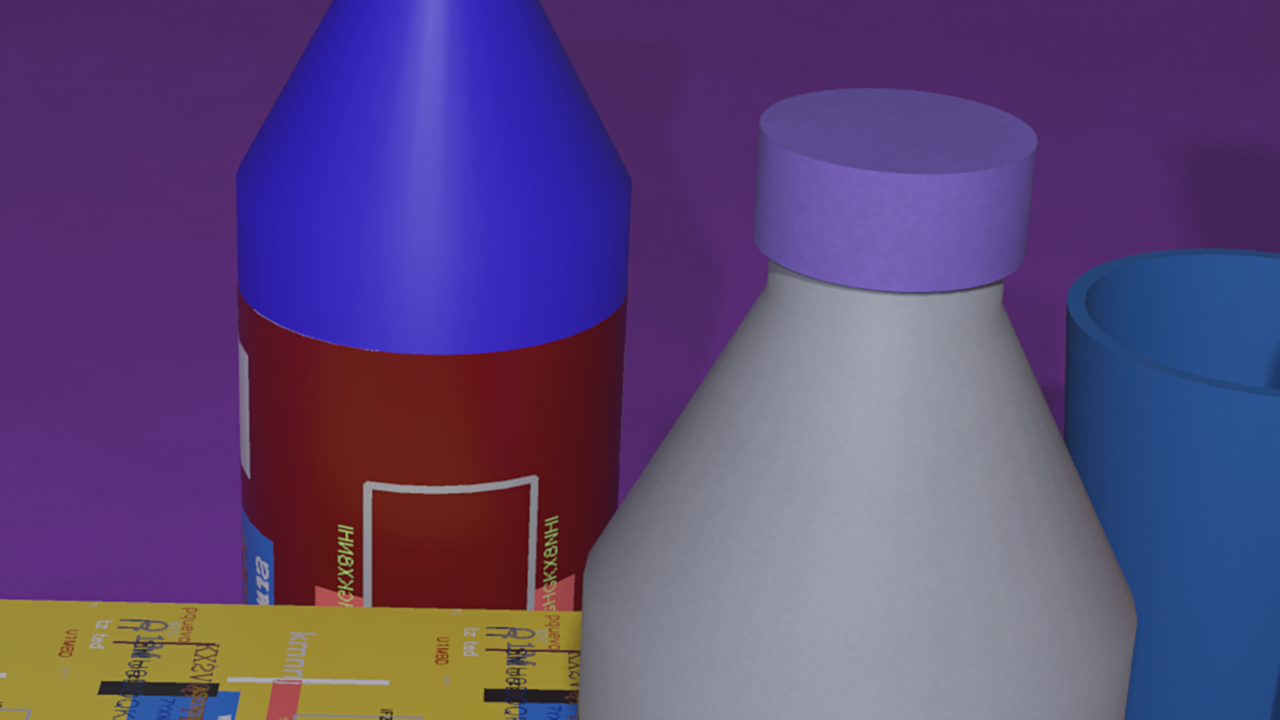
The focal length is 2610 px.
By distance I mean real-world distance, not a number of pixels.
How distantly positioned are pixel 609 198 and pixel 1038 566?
154 mm

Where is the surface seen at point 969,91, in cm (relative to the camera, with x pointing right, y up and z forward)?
(11.8, 9.6, 93.1)

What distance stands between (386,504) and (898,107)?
0.16 metres

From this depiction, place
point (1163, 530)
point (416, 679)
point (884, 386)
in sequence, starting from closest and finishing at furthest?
point (884, 386) < point (416, 679) < point (1163, 530)

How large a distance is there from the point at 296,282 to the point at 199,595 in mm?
167

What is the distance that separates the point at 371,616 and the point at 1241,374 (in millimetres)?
165

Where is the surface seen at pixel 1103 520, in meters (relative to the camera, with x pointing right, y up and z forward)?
(0.076, -0.026, 0.430)

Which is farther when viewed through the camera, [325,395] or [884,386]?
[325,395]

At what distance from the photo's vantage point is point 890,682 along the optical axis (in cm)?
27.5

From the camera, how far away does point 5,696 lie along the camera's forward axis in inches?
15.04

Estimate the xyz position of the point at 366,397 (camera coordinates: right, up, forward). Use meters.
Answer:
(-0.043, -0.006, 0.413)

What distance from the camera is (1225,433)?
1.337ft

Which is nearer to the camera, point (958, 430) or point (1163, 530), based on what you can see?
point (958, 430)

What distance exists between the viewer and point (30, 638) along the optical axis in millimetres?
398

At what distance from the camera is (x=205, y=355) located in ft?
2.24

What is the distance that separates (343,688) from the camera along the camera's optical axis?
1.274ft

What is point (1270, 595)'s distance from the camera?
0.42 metres

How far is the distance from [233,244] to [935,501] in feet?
1.66

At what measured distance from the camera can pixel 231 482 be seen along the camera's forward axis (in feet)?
2.01

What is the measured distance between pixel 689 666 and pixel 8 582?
316 millimetres

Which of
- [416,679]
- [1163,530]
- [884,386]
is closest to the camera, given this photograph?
[884,386]

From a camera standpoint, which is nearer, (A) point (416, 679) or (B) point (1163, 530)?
(A) point (416, 679)

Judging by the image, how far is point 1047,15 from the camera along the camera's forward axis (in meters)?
1.03
